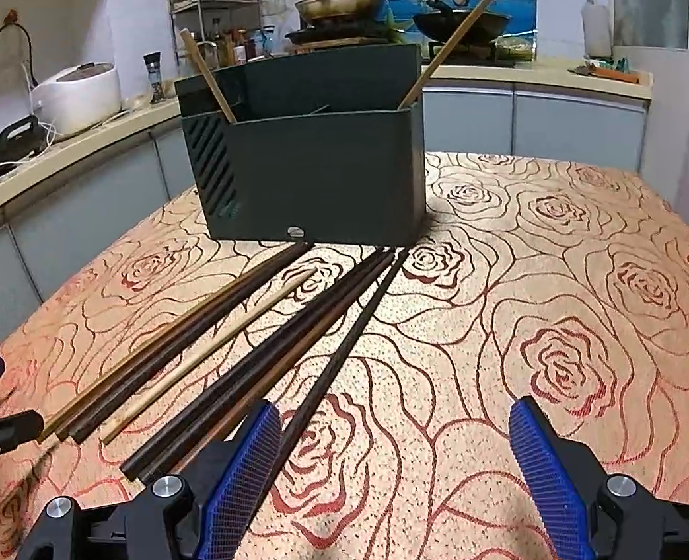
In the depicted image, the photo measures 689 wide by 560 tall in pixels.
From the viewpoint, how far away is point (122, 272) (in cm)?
36.8

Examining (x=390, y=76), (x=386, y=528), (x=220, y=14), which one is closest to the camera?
(x=386, y=528)

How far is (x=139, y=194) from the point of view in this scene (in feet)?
2.845

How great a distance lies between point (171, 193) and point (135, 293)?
0.735 meters

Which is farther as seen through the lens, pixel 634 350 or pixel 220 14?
pixel 220 14

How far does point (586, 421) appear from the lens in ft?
0.541

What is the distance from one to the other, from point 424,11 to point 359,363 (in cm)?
162.1

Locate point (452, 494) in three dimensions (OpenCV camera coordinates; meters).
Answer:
(0.043, 0.090, 0.149)

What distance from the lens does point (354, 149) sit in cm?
29.9

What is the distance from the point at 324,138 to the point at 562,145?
3.090 feet

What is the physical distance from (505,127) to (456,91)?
0.169 metres

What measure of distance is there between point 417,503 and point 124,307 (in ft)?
0.923

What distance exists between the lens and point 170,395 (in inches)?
8.64

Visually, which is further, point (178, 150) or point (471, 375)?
point (178, 150)

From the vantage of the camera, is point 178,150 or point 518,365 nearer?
point 518,365

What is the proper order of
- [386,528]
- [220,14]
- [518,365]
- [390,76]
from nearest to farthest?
1. [386,528]
2. [518,365]
3. [390,76]
4. [220,14]

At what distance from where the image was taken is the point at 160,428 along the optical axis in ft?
0.652

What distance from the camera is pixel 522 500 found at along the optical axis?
0.456 ft

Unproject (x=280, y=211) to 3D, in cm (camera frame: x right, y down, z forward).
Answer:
(-5.7, -6.1, 35.5)

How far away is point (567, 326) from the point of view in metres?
0.226

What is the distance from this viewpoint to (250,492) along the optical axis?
0.293 ft

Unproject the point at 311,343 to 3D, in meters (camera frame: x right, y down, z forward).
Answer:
(-0.020, 0.038, 0.244)

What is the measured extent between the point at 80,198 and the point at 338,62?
2.235ft
